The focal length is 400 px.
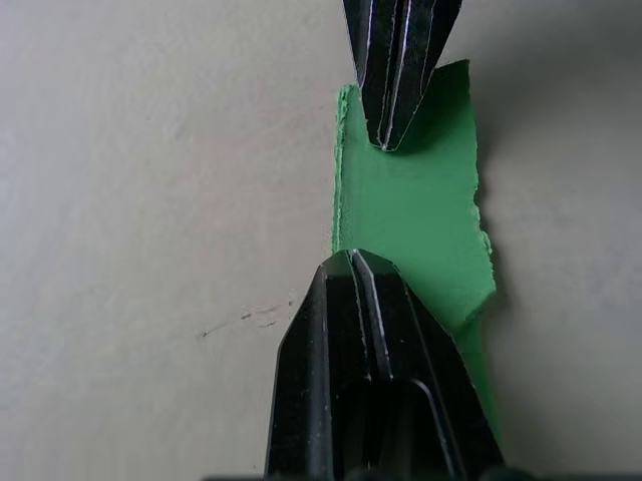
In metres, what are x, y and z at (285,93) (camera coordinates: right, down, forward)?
(-0.012, -0.050, 0.136)

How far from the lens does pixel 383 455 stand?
0.064 m

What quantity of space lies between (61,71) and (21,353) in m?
0.113

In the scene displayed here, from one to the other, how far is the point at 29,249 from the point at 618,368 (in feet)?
0.514

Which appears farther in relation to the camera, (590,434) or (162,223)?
(162,223)

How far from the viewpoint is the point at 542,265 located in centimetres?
9.9

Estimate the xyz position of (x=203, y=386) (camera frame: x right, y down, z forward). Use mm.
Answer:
(-28, 34, 92)

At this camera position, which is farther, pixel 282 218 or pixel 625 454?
pixel 282 218

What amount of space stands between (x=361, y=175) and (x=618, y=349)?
76 millimetres

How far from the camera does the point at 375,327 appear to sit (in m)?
0.066

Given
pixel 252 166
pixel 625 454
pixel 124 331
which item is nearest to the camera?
pixel 625 454

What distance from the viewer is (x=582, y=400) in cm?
8.5

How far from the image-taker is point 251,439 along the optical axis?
0.085 metres

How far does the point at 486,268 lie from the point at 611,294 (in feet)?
0.099

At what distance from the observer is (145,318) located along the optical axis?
101 mm

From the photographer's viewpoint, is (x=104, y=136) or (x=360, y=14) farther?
(x=104, y=136)

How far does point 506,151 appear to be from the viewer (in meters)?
0.115

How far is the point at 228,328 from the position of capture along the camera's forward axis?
98mm

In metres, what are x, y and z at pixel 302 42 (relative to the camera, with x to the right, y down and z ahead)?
(-0.007, -0.075, 0.149)

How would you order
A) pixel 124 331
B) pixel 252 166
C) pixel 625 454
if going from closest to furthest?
1. pixel 625 454
2. pixel 124 331
3. pixel 252 166

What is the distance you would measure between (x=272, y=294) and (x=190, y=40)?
0.115m

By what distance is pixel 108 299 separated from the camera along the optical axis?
0.344 feet

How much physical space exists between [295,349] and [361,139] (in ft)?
0.250
